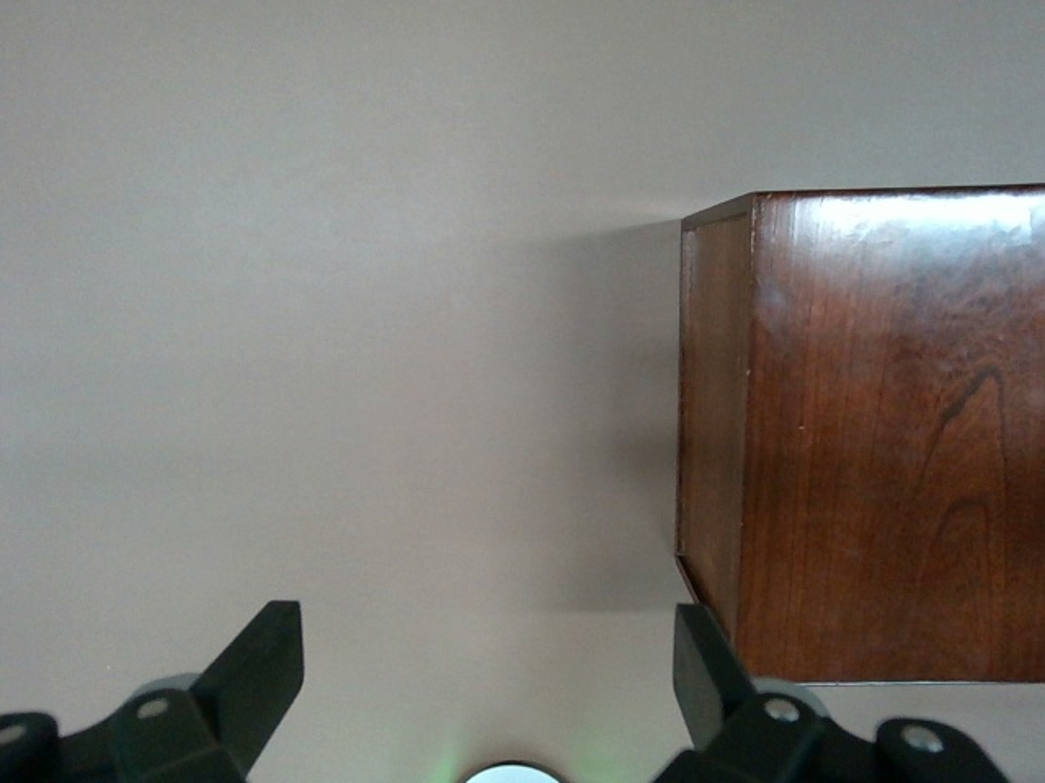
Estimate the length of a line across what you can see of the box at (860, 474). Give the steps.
Actual size ≈ 33.7 cm
Edges: (860, 191), (860, 679)
Size in pixels = 679 - 191 = 488 px
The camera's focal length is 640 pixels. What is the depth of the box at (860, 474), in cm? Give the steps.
Distance = focal length × actual size / size in pixels = 640 × 33.7 / 488 = 44.2 cm
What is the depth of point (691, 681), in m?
0.138
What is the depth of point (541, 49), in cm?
57.3
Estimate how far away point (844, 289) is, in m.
0.400
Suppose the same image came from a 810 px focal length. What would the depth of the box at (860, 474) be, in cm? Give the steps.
Distance = focal length × actual size / size in pixels = 810 × 33.7 / 488 = 55.9 cm
